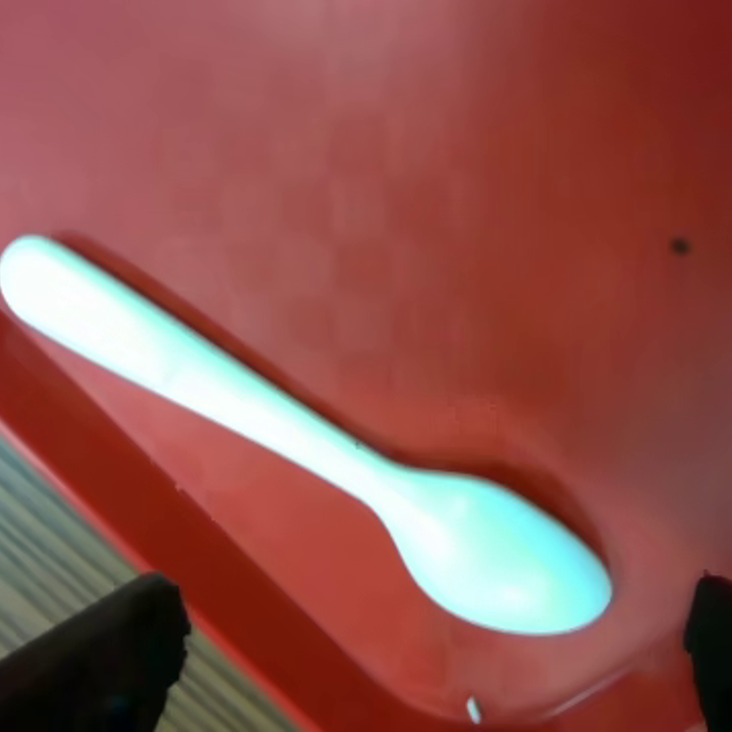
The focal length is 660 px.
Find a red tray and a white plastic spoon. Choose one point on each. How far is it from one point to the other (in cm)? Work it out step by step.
Red tray: at (643, 184), depth ≈ 12.5 cm
White plastic spoon: at (297, 458), depth ≈ 15.7 cm
Difference across the image ≈ 9.2 cm
Depth difference = 15.7 − 12.5 = 3.2 cm
Total distance = √(difference across the image² + depth difference²) = √(9.2² + 3.2²) = 9.7 cm
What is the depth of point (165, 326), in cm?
15.4
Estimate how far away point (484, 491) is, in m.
0.15
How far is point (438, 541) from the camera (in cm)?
15.2
